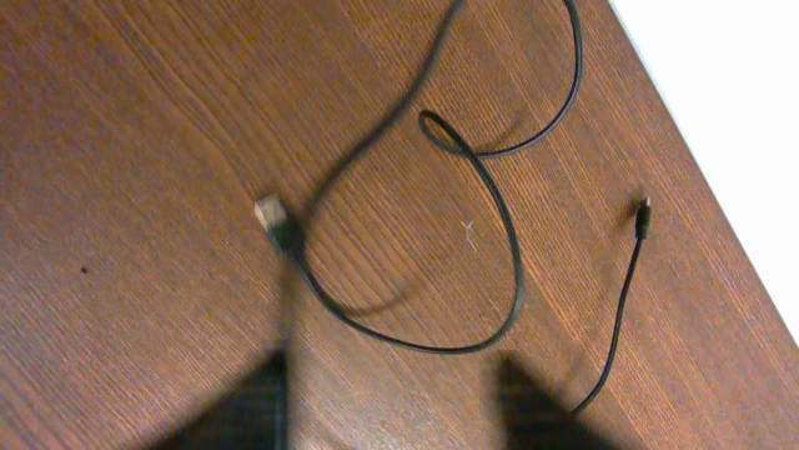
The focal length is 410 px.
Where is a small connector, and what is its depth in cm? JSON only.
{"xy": [281, 225], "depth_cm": 22.4}
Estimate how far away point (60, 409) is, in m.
0.20
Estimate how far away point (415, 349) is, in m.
0.25
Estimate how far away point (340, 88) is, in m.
0.23
